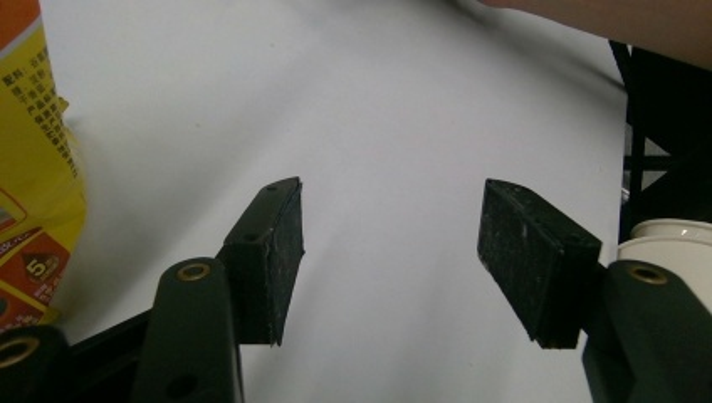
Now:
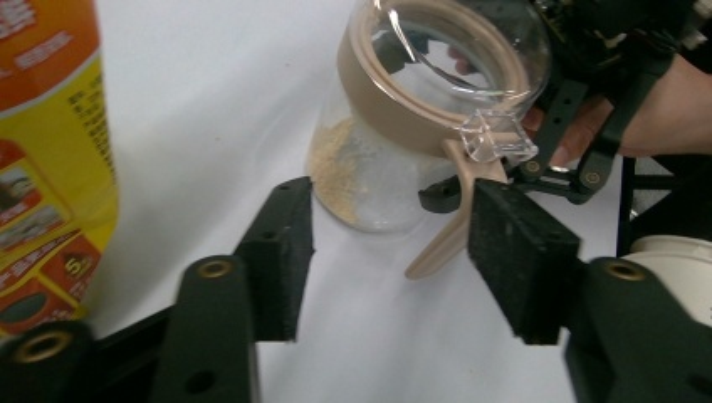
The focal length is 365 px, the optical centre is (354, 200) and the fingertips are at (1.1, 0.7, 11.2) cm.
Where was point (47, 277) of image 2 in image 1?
[5, 281]
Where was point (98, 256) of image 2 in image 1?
[66, 255]
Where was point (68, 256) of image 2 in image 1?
[28, 257]
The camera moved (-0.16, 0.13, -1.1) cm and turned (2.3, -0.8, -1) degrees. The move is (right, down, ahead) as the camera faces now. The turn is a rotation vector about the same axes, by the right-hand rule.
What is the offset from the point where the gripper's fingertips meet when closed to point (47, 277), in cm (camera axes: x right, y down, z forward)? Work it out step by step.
Match in image 1: (5, 281)
Lens distortion: small
Corrected for the turn = (5, 281) rotated by (-2.3, 0.8, 1) degrees = (10, 289)
Parallax in x = 10 − 47 = -37 px
Pixels from centre = 10 − 354 = -344 px
Depth = (focal length × move right − pixels from centre × move ahead) / parallax = (365 × (-0.16) − (-344) × (-1.1)) / (-37) = (-58.4 − 378.4) / (-37) = -436.8 / (-37) = 11.8 cm
Right of the camera = (x − centre x) × depth / focal length = (47 − 354) × 11.8 / 365 = -9.9 cm
Down from the camera = (y − centre y) × depth / focal length = (277 − 200) × 11.8 / 365 = 2.5 cm
Offset = (right, down, depth) − fingertips = (-9.9, 2.5, 11.8) − (1.1, 0.7, 11.2) = (-11.0, 1.8, 0.6) cm
Between the fingers? no
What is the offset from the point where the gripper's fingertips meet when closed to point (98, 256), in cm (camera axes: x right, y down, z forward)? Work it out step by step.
Match in image 1: (66, 255)
Lens distortion: small
Corrected for the turn = (66, 255) rotated by (-2.3, 0.8, 1) degrees = (71, 264)
Parallax in x = 71 − 98 = -27 px
Pixels from centre = 71 − 354 = -283 px
Depth = (focal length × move right − pixels from centre × move ahead) / parallax = (365 × (-0.16) − (-283) × (-1.1)) / (-27) = (-58.4 − 311.3) / (-27) = -369.7 / (-27) = 13.7 cm
Right of the camera = (x − centre x) × depth / focal length = (98 − 354) × 13.7 / 365 = -9.6 cm
Down from the camera = (y − centre y) × depth / focal length = (256 − 200) × 13.7 / 365 = 2.1 cm
Offset = (right, down, depth) − fingertips = (-9.6, 2.1, 13.7) − (1.1, 0.7, 11.2) = (-10.7, 1.4, 2.5) cm
Between the fingers? no
